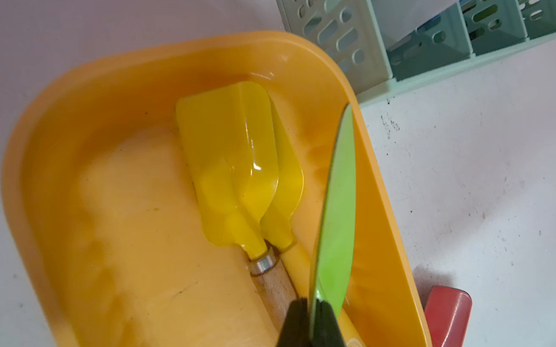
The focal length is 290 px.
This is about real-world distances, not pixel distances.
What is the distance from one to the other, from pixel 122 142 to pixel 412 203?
0.247m

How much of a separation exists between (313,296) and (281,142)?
0.374 ft

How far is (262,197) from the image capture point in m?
0.189

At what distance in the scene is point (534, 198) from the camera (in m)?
0.354

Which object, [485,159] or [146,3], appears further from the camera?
[485,159]

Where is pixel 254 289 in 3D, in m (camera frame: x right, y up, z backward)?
(-0.015, -0.074, -0.204)

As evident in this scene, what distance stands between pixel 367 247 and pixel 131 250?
5.89 inches

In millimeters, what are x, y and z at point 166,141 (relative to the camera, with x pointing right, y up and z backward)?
(-69, 20, -187)

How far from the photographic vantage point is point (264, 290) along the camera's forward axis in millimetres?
189

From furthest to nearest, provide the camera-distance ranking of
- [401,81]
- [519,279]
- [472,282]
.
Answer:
[519,279] > [472,282] > [401,81]

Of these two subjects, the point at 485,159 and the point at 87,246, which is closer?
the point at 87,246

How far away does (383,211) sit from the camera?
0.570 ft

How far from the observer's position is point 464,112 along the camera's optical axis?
306 millimetres

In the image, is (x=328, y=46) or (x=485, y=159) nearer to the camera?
(x=328, y=46)

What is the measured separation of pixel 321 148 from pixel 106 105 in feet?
0.426

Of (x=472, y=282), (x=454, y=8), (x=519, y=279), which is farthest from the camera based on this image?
(x=519, y=279)

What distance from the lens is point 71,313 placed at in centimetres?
12.1

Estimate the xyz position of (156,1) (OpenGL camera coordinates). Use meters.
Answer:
(-0.079, 0.106, -0.191)

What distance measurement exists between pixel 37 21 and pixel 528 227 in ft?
1.691

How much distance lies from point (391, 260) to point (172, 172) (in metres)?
0.150

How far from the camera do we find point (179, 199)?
18.9 centimetres

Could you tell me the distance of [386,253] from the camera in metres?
0.185

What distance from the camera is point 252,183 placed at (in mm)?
183
